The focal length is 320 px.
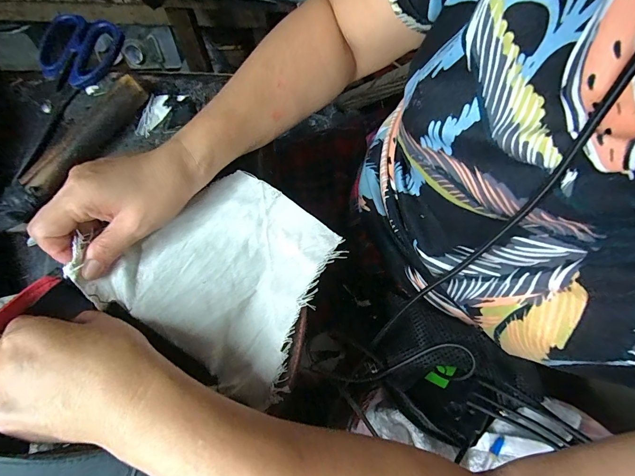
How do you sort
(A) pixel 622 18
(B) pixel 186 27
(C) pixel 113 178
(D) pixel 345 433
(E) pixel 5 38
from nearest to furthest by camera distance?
(A) pixel 622 18
(D) pixel 345 433
(C) pixel 113 178
(B) pixel 186 27
(E) pixel 5 38

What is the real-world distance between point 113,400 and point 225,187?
0.18 meters

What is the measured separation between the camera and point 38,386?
17.1 centimetres

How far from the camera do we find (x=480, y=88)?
0.20 m

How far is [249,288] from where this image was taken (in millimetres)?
270

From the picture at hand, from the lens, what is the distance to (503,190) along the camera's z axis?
20.7cm

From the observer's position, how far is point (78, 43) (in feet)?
1.11

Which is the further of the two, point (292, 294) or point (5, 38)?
point (5, 38)

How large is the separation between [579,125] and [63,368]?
0.974 feet

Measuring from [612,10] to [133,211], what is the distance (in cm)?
28.3

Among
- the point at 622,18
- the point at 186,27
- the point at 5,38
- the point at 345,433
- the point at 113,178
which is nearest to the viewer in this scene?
the point at 622,18

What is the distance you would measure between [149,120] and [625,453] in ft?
1.37

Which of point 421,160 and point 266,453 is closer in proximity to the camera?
point 266,453

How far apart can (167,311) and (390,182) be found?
25.2 cm

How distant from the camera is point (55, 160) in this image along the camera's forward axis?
11.46 inches

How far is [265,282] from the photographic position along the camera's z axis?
0.27m

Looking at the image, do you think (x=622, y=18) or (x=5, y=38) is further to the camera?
(x=5, y=38)

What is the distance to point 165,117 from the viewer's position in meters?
0.33

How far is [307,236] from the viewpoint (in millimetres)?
278

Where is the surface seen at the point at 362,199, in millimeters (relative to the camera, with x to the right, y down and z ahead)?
(52, -45, 374)

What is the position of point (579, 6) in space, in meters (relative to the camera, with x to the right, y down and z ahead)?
(0.119, -0.106, 0.150)

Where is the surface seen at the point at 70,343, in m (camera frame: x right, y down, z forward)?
(-0.140, 0.060, 0.180)

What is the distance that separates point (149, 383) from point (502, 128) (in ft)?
0.81
